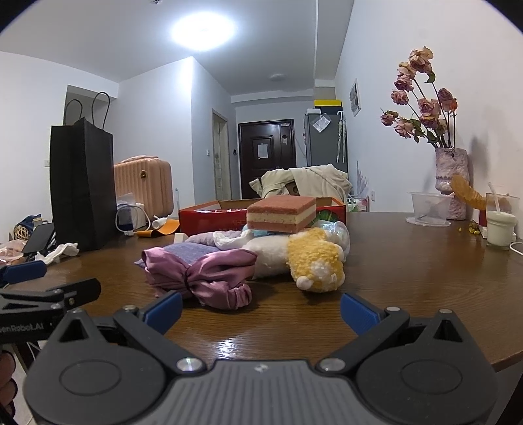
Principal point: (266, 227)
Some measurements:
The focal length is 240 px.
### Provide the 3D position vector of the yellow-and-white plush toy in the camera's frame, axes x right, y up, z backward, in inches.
(2.1, -0.9, -9.3)

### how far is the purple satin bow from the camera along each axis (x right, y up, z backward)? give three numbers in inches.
(-1.8, -1.6, -9.0)

